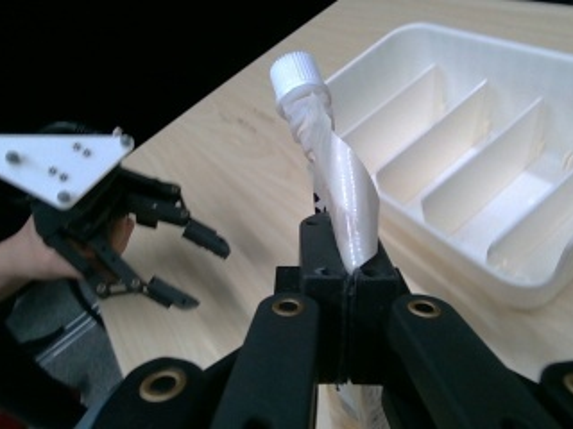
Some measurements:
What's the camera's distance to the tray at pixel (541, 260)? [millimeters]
I'd estimate 268 millimeters.
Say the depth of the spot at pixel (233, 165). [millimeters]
Maybe 474 millimeters.
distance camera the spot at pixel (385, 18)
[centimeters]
Around 55.4 centimeters.
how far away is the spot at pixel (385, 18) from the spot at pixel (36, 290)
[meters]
About 1.580 meters apart.
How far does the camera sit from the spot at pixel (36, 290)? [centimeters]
151.7 centimeters or so.
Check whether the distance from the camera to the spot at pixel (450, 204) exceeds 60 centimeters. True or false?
False.
